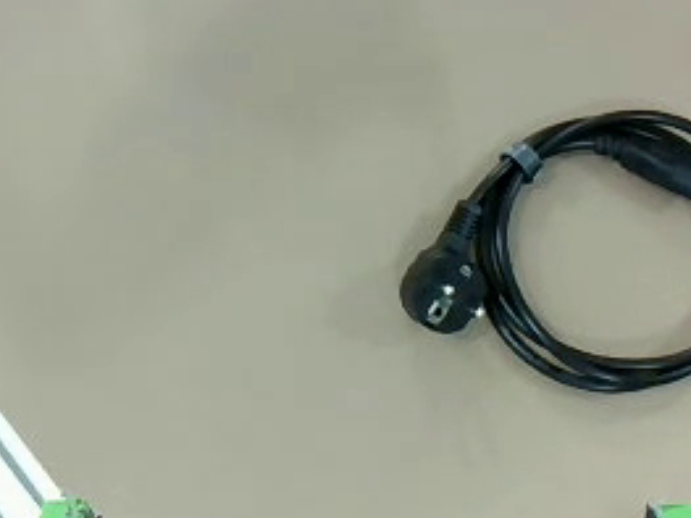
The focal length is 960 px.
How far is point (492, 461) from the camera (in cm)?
44.9
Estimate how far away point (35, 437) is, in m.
0.457
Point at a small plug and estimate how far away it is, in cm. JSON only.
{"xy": [445, 287], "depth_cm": 43.4}
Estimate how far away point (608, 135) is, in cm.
47.5
